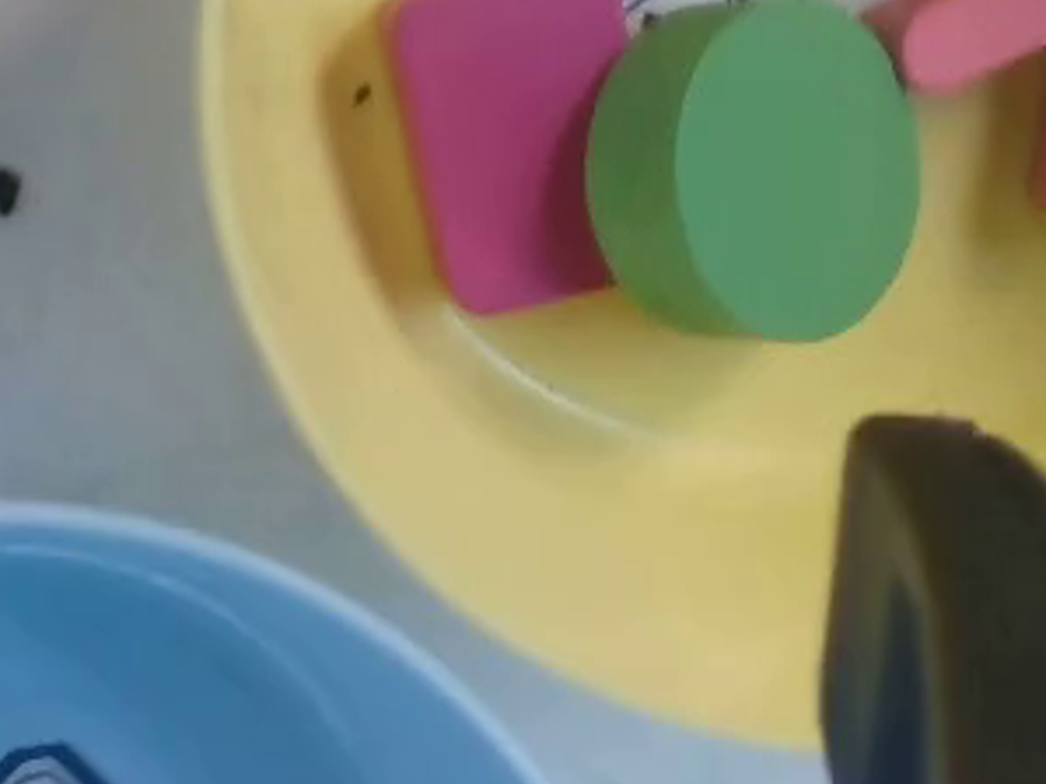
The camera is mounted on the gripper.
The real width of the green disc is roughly 3.3 centimeters.
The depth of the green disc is 20.8 centimeters.
